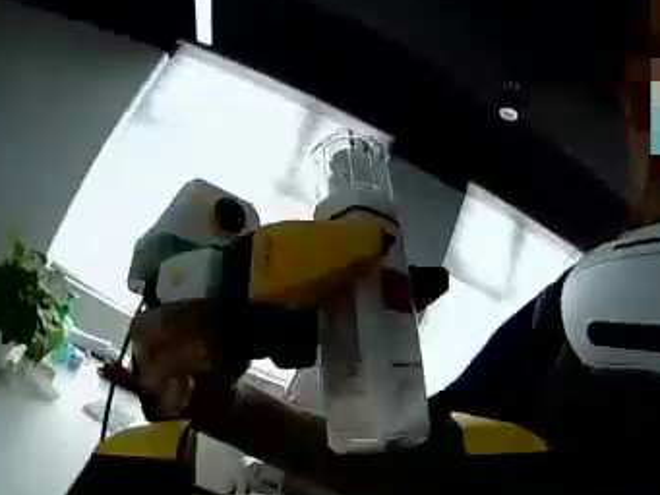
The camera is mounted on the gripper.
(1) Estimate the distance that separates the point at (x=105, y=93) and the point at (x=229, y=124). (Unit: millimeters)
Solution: Around 934 mm
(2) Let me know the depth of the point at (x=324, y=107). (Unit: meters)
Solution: Around 2.708 m
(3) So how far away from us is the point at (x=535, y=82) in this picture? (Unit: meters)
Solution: Around 2.008 m
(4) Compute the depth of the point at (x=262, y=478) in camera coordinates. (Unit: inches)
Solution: Around 75.8 in
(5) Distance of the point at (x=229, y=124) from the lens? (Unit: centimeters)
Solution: Around 262.1 cm
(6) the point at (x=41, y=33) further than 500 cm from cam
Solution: No
